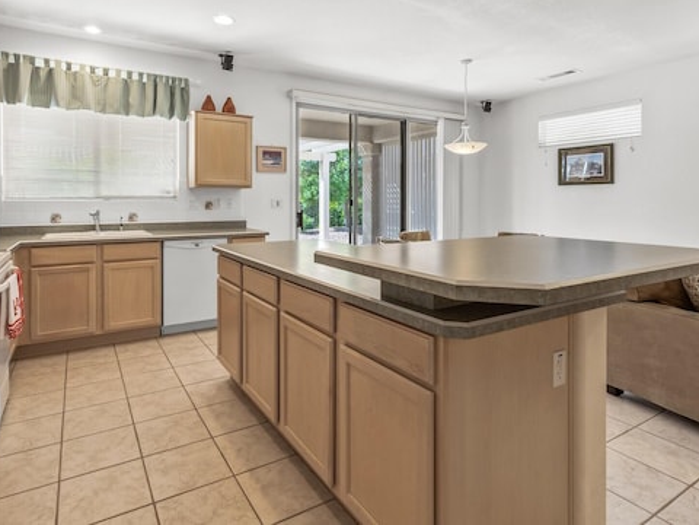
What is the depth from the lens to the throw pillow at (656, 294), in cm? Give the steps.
Edges: (627, 294), (692, 304)
Physical span across the view ≈ 37.9 cm
Span in the image = √((692 - 627)² + (304 - 294)²) = 66 px
Focal length ≈ 430 px
Distance = focal length × physical span / span in the image = 430 × 37.9 / 66 = 246.9 cm
